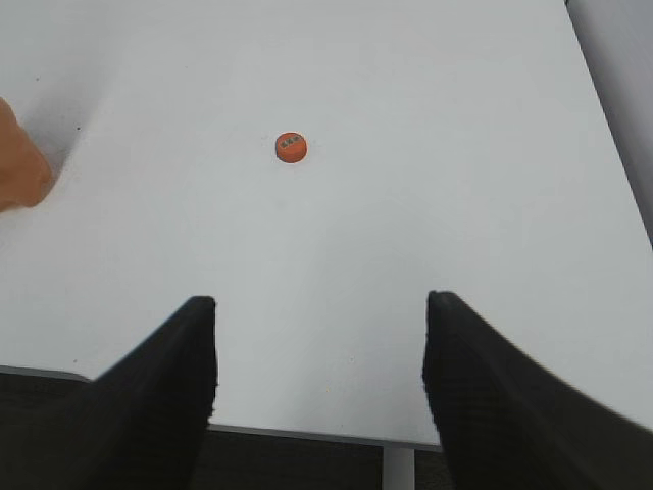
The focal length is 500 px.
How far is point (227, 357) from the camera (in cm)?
35.7
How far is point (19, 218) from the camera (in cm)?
42.1
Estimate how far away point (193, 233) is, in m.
0.418
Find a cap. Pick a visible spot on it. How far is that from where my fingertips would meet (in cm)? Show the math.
Where the fingertips would meet: pixel (324, 331), depth ≈ 12.1 cm
Cap: pixel (291, 148), depth ≈ 45.9 cm
Ahead = object depth − fingertip depth = 45.9 − 12.1 = 33.8 cm
Right of the fingertips ≈ -3.3 cm
Down from the fingertips ≈ -9.7 cm
Total distance = √(ahead² + right² + down²) = √(33.8² + (-3.3)² + (-9.7)²) = 35.3 cm
